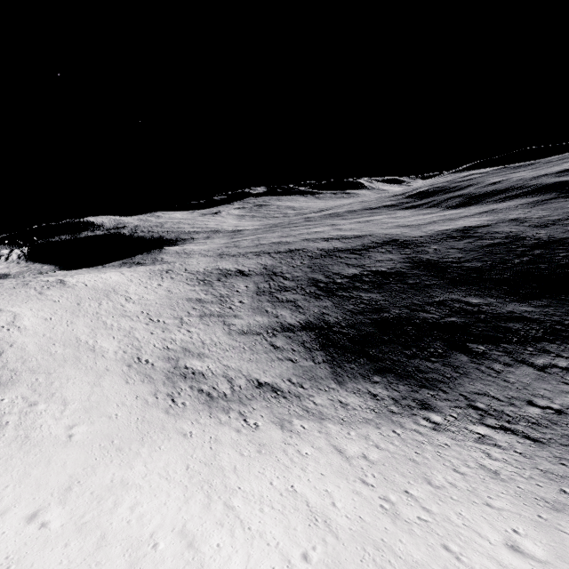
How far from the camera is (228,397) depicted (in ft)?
102

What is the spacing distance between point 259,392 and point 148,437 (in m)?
11.9

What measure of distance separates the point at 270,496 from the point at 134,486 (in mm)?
8965

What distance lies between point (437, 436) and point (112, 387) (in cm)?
3174

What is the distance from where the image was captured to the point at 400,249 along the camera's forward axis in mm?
70625

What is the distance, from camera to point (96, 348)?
3509 centimetres

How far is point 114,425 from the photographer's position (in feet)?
81.2

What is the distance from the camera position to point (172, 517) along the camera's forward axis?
16.5 m

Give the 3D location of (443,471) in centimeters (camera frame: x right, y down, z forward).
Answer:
(1162, 1370, 2083)

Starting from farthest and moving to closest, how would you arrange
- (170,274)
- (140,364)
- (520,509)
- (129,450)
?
(170,274)
(140,364)
(129,450)
(520,509)

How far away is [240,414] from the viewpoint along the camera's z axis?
28.9m

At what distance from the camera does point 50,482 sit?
59.4ft

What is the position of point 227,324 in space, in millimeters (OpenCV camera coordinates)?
(-9310, 6423, 46188)

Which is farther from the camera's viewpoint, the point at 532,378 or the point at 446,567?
the point at 532,378

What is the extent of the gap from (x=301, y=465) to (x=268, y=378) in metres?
13.4

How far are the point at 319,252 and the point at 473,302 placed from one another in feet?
140

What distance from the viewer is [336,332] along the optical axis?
4334 cm

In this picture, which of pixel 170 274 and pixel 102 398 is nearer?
pixel 102 398

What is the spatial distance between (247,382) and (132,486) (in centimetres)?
1607

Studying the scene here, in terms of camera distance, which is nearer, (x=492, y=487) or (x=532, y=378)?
(x=492, y=487)

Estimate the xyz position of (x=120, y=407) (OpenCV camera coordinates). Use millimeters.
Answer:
(-15675, 11767, 27188)

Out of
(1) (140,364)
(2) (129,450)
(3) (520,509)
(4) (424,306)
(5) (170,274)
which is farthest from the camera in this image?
(5) (170,274)

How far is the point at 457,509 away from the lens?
17438 mm
